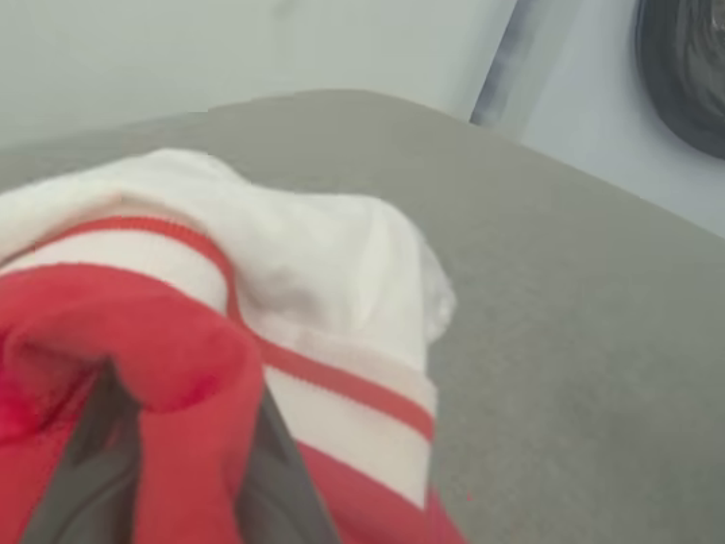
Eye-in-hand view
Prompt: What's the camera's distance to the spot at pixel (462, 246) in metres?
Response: 0.370 metres

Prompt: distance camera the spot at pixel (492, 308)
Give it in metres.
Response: 0.323 metres

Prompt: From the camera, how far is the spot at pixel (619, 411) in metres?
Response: 0.288 metres

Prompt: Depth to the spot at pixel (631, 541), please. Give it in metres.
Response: 0.231 metres

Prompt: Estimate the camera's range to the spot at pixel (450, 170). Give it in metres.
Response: 0.472 metres

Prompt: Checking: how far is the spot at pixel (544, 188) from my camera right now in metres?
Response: 0.495 metres

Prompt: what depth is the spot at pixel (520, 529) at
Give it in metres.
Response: 0.217 metres

